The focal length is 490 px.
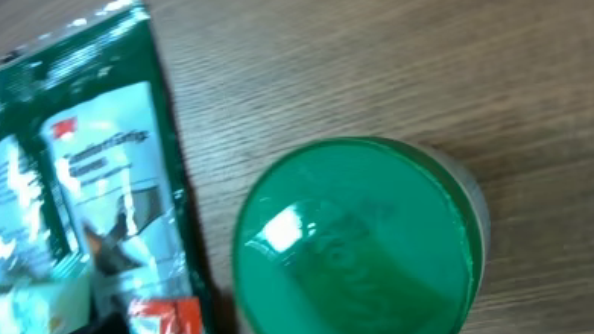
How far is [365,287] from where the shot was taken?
4.77 inches

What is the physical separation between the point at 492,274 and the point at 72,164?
203 millimetres

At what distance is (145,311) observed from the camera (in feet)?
0.759

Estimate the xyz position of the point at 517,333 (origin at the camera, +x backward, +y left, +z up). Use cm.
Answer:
(-18.5, -8.7, -6.6)

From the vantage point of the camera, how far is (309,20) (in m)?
0.218

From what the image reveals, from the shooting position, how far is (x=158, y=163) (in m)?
0.242

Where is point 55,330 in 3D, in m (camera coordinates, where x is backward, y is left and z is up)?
(-0.235, 0.106, -0.072)

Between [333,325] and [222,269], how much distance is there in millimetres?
123

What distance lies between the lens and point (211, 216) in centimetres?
24.1

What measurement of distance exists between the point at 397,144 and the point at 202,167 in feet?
0.418

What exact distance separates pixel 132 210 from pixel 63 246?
0.049 meters

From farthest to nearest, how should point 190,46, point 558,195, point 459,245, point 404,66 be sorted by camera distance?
point 190,46
point 404,66
point 558,195
point 459,245

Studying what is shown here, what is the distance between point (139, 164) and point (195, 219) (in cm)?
3.6

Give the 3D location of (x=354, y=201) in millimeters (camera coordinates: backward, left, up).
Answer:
(-122, -15, -8)

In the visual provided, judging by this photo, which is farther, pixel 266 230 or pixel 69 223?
pixel 69 223

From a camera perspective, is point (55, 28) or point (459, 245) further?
point (55, 28)

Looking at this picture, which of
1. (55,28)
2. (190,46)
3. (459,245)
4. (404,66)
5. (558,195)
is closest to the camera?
(459,245)

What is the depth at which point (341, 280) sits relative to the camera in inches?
4.86

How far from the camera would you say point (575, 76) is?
0.174m

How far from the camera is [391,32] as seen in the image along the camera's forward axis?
0.203 metres

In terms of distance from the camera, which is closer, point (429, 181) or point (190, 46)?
point (429, 181)

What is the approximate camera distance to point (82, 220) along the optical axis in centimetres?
25.6

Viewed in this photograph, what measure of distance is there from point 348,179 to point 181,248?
0.136 m
